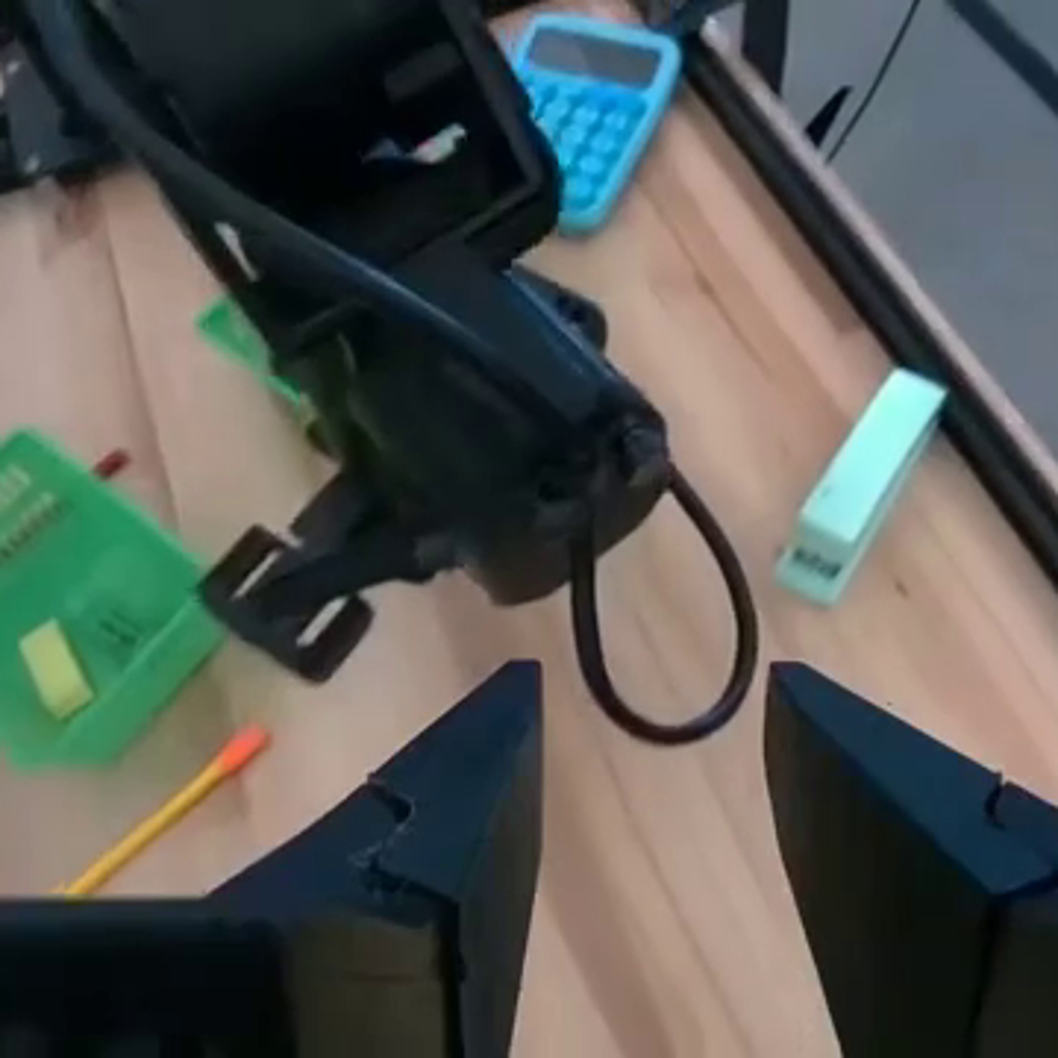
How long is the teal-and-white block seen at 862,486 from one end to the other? approx. 12.3 centimetres
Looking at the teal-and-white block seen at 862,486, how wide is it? approx. 3.5 centimetres
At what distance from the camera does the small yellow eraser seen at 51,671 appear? approx. 46.9 centimetres
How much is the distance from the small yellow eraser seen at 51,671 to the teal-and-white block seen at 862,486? approx. 40.0 centimetres
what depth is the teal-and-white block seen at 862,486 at approx. 42.8 centimetres
